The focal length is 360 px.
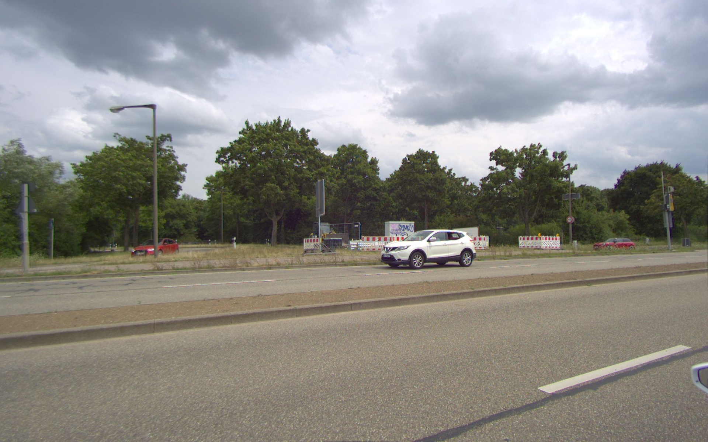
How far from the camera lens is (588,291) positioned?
27.2 ft

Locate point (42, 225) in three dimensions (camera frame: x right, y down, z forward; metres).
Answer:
(-24.02, 0.11, 27.78)

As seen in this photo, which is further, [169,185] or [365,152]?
[365,152]

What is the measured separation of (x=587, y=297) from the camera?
7.60 m

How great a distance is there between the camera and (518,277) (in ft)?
30.7

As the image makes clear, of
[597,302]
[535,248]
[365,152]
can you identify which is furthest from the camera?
[365,152]

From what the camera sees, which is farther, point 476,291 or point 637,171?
point 637,171

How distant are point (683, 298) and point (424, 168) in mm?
40258

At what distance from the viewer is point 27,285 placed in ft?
30.9

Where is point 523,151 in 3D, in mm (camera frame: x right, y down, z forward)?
(19168, -7941, 41873)

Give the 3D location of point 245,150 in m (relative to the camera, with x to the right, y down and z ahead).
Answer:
(-11.66, -7.39, 38.20)

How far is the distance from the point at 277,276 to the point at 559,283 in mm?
7803

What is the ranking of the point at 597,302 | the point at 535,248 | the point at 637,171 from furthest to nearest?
the point at 637,171, the point at 535,248, the point at 597,302

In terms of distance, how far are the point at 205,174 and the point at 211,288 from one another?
63296mm

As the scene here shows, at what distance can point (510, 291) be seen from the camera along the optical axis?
318 inches

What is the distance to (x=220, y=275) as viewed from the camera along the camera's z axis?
1135 cm

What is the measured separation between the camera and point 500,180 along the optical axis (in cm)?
4121

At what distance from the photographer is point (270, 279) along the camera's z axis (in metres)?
10.2

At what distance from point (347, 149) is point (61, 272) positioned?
39.8 m

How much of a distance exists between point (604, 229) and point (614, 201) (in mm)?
13757

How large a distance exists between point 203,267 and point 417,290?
9285 mm

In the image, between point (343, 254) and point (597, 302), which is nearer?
point (597, 302)

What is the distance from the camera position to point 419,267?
13.5 metres
